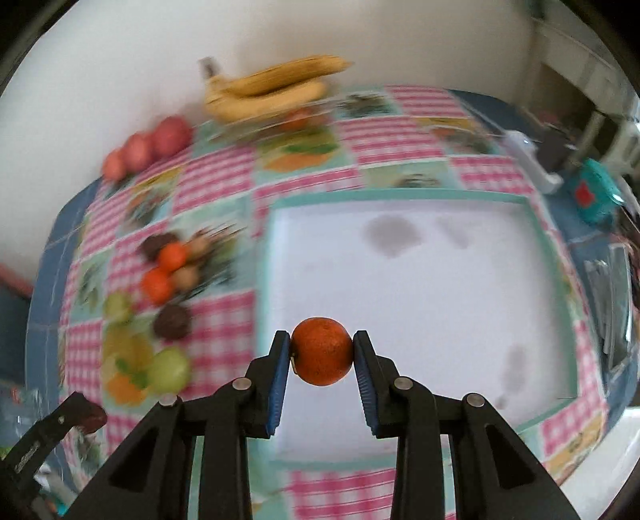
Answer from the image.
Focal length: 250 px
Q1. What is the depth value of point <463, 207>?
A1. roughly 23.0 cm

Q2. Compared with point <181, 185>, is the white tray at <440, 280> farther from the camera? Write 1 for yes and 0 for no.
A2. 0

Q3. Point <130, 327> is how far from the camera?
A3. roughly 22.7 cm

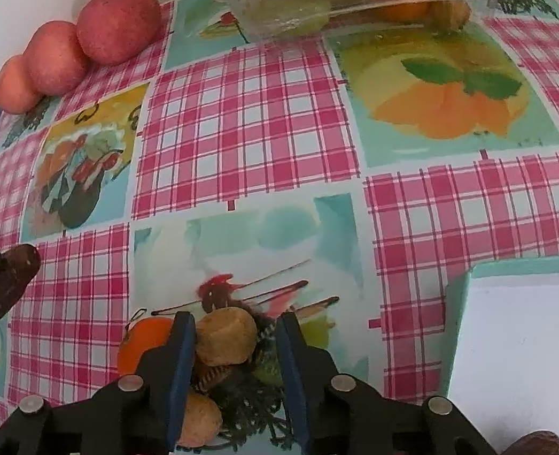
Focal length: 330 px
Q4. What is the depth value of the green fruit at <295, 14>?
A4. roughly 15.1 cm

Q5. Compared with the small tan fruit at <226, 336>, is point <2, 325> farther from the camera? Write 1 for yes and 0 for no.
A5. 1

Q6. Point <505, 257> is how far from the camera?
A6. roughly 11.8 cm

